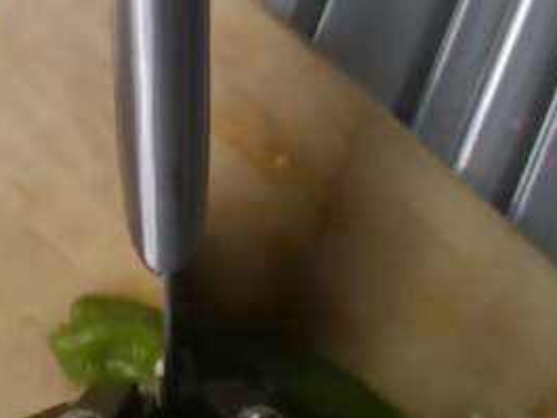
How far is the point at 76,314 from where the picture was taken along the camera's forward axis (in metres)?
0.272

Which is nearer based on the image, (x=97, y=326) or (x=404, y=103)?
(x=97, y=326)

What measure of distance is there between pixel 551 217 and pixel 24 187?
6.61 inches

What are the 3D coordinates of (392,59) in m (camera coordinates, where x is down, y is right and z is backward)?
(-0.048, 0.036, -0.305)

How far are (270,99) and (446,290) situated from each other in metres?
0.079

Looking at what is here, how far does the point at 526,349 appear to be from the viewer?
0.302 m

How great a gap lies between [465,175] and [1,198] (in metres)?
0.147

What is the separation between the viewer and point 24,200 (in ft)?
0.924

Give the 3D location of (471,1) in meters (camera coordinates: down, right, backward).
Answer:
(-0.066, 0.061, -0.306)

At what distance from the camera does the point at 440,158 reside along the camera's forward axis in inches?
12.25

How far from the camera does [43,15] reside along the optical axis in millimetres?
275

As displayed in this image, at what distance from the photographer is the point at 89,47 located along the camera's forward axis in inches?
10.92

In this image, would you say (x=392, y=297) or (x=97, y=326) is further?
(x=392, y=297)

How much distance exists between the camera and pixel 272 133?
0.286 meters

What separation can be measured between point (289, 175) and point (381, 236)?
0.110 feet

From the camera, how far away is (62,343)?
10.63 inches

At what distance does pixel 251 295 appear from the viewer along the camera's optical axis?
0.957 feet

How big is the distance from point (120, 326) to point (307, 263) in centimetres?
6.0

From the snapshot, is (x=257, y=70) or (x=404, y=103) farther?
(x=404, y=103)

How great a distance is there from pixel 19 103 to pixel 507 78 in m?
0.154

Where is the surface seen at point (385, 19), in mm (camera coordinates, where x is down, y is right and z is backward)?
(-60, 34, -304)
